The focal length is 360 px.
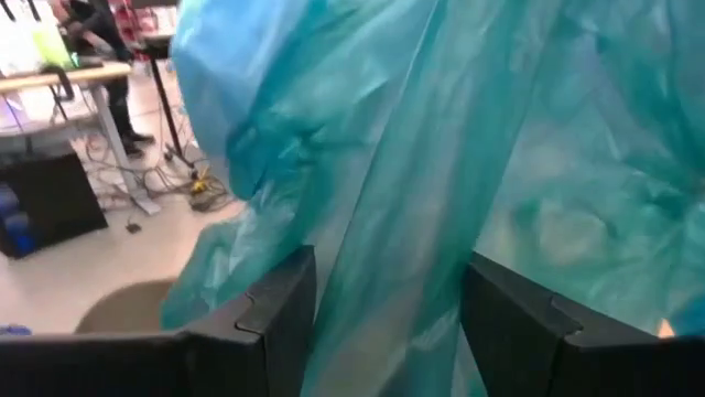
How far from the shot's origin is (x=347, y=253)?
101mm

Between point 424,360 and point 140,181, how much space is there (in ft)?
9.163

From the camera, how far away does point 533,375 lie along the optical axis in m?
0.064

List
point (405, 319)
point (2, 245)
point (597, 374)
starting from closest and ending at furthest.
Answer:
point (597, 374) → point (405, 319) → point (2, 245)

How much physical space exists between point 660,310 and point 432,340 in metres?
0.070

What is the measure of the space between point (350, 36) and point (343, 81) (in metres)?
0.013

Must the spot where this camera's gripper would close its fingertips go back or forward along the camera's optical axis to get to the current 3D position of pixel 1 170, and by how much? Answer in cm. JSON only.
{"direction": "forward", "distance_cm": 160.2}

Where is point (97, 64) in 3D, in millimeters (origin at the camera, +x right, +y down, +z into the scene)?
(-1379, -735, 1886)

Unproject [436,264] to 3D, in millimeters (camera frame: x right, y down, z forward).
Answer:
(23, 17, 100)

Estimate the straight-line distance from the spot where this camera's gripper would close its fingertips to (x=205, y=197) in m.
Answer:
2.555

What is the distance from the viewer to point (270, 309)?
66 millimetres

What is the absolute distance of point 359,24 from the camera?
10.0cm

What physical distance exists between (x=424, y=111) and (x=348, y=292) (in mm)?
54

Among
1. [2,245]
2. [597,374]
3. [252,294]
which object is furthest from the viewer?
[2,245]

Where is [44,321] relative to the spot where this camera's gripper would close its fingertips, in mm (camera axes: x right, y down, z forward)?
(-1349, 494, 1411)

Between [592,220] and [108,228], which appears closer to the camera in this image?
[592,220]

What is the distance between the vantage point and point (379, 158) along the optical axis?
98 millimetres

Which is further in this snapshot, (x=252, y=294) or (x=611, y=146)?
(x=611, y=146)

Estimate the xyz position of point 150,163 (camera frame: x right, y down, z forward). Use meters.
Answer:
(-1.626, -0.305, 2.812)

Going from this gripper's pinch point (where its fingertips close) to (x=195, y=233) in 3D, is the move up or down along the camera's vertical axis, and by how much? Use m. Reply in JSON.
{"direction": "down", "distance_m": 0.162}

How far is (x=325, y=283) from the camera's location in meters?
0.103

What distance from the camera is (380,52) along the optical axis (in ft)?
0.323

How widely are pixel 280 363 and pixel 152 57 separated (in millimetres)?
2924

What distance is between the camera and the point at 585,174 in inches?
4.14

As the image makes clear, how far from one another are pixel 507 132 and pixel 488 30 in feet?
0.091

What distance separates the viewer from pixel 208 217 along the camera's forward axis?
2233 mm
